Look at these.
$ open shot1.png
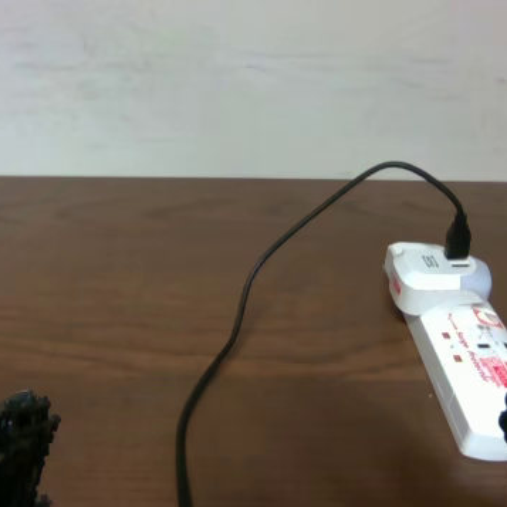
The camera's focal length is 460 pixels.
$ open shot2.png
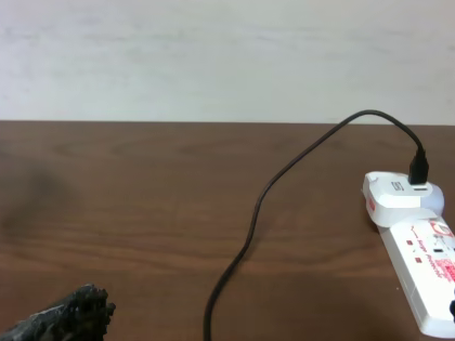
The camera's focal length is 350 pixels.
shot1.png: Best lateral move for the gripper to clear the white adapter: left.
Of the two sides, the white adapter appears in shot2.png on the right.
